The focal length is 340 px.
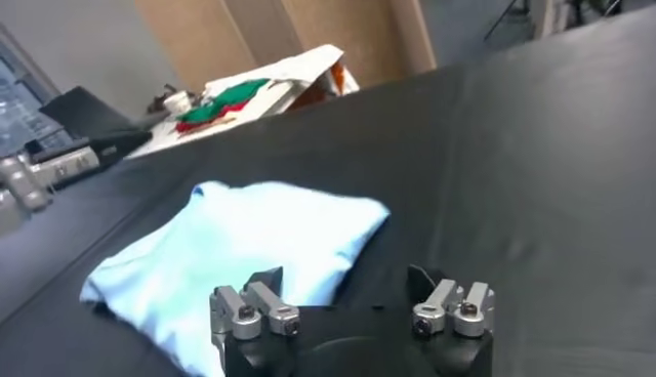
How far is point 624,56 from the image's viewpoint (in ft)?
1.205

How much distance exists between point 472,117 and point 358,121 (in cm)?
18.6

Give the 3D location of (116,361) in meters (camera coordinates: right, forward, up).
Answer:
(-0.204, 0.319, -0.159)

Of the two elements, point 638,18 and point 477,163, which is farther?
point 638,18

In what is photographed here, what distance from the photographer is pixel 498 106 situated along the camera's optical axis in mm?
396

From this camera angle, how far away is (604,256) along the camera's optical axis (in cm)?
20.4

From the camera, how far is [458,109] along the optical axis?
433 mm

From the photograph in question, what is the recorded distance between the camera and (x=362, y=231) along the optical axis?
28.6cm

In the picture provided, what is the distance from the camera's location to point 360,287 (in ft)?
0.875

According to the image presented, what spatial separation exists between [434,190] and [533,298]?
142 mm

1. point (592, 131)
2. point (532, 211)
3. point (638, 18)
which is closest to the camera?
point (532, 211)

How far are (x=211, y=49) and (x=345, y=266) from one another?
217.8 cm

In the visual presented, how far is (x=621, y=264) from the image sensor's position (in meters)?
0.196

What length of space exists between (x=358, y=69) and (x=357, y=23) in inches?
9.04

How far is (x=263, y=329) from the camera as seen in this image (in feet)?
0.501

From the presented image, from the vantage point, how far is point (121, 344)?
0.335 metres

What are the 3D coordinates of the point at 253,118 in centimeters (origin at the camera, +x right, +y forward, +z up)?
(-19.8, 87.3, 19.7)

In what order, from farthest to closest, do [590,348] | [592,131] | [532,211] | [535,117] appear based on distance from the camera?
[535,117], [592,131], [532,211], [590,348]

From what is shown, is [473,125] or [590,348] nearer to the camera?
[590,348]

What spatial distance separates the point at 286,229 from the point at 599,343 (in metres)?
0.222

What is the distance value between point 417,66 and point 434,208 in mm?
1275

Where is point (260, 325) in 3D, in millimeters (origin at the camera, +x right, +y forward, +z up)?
(-31, 151, -59)

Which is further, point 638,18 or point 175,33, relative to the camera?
point 175,33
